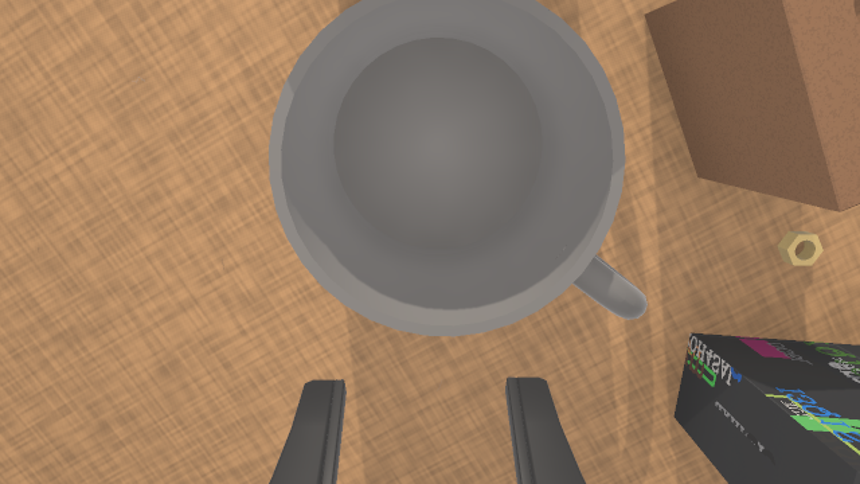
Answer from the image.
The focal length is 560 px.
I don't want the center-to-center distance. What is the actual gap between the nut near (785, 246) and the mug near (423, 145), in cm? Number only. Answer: 8.2
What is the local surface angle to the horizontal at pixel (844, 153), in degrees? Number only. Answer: 0
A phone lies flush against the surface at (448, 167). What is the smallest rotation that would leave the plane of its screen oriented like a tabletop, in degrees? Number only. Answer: 0
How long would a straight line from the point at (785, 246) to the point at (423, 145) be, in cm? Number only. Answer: 15.1
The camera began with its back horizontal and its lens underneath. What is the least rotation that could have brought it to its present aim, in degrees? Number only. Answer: 13
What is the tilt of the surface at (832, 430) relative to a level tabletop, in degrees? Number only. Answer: 90
